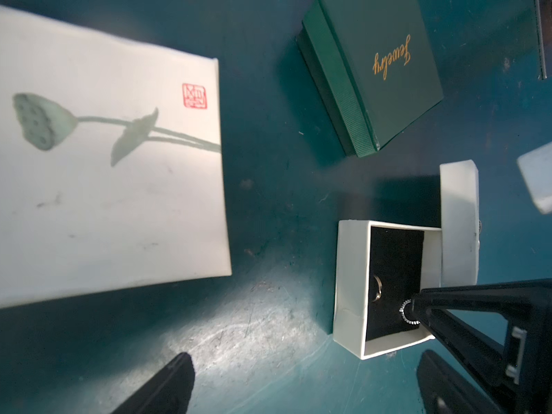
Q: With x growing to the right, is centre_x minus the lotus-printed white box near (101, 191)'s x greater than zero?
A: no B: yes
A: B
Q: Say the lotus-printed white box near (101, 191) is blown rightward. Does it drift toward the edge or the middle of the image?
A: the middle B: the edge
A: A
